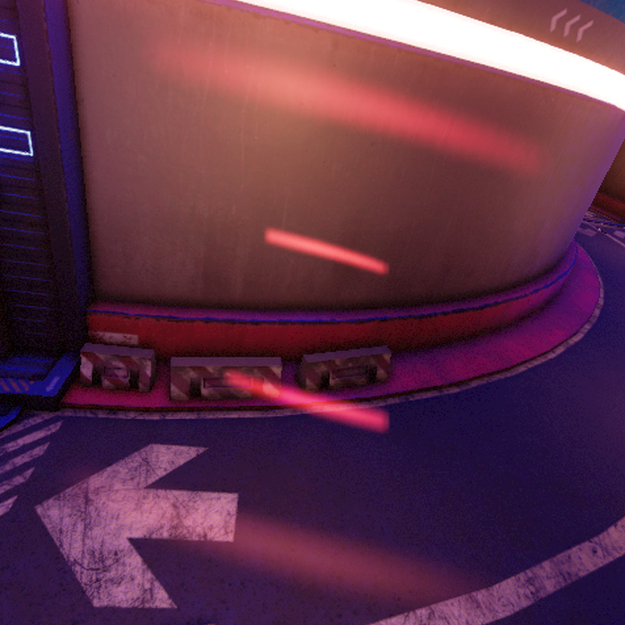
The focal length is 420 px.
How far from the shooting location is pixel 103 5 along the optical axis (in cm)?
728

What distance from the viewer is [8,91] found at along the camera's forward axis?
7.29m

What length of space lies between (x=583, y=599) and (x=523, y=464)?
2962 millimetres

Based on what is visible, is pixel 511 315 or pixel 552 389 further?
pixel 511 315

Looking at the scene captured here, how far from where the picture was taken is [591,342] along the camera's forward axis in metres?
16.1

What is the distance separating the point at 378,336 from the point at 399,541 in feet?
18.7

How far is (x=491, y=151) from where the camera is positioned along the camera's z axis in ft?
36.1

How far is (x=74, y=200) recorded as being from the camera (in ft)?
27.5

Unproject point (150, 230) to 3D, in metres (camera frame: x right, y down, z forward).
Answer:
(-3.60, -1.82, 9.40)

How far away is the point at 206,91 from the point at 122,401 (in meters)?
6.63

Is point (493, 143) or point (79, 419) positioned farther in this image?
point (493, 143)

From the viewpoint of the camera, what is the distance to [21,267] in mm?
8900

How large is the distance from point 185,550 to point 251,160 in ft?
24.6

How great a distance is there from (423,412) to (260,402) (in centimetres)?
422

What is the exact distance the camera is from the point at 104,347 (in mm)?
9259

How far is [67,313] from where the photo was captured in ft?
30.5

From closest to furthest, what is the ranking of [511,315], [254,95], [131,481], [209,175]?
[131,481], [254,95], [209,175], [511,315]

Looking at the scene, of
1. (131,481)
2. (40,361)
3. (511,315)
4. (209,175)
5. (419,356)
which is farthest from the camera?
(511,315)

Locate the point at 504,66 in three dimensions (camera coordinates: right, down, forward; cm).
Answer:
(471, -602, 1025)

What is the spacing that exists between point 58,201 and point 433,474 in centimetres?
944

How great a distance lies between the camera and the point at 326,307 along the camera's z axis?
458 inches

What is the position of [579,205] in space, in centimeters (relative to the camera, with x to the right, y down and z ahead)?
(1046, -418, 1633)

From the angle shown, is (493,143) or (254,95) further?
(493,143)
